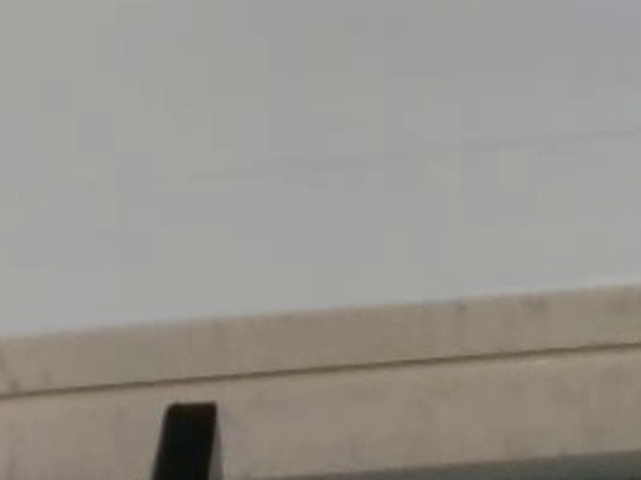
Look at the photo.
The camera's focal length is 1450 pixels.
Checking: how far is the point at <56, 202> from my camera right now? 0.334 metres
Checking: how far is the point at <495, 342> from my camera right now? 0.303 metres
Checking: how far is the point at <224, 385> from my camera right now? 0.306 metres
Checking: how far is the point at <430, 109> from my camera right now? 0.357 metres
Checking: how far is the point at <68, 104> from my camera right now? 0.369 metres
